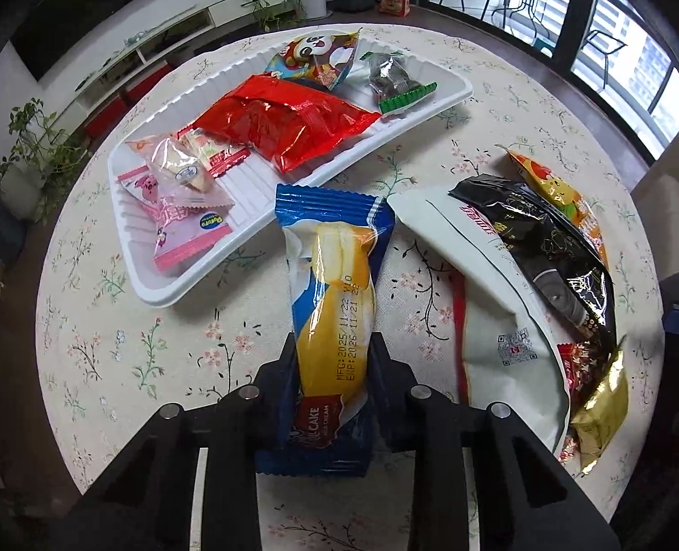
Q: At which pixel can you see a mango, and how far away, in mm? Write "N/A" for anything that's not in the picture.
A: N/A
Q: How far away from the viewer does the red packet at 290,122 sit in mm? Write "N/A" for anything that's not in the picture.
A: 131 mm.
